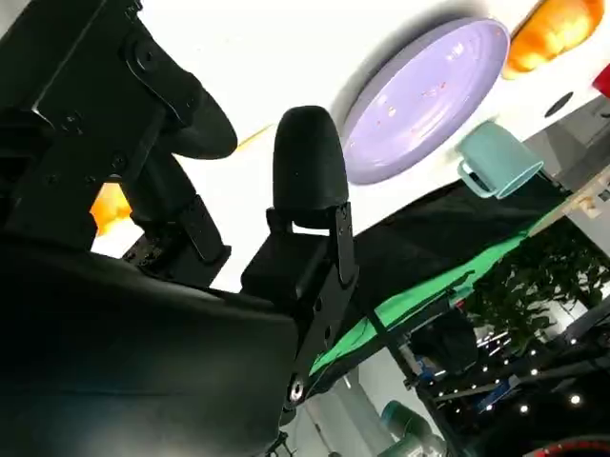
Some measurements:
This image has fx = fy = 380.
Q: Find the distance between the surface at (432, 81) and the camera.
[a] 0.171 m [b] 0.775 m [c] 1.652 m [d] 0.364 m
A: [d]
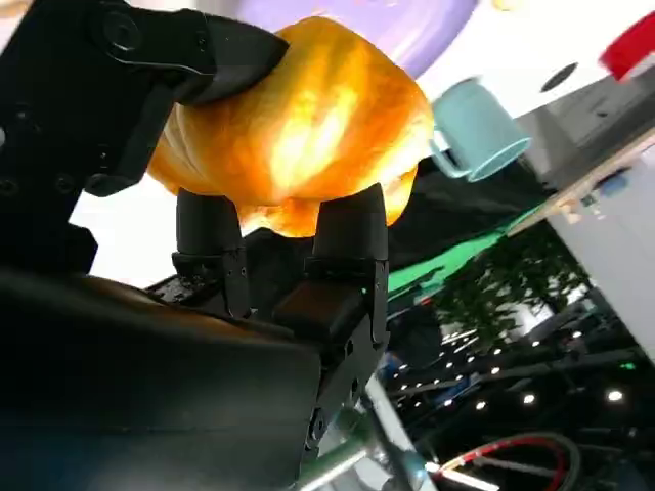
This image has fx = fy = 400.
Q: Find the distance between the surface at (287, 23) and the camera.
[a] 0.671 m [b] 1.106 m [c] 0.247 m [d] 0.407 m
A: [c]
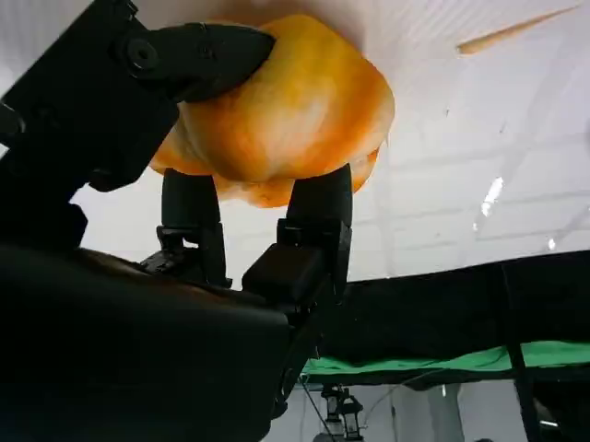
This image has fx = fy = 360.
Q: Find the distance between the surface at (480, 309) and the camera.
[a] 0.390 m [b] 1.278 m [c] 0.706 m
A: [c]
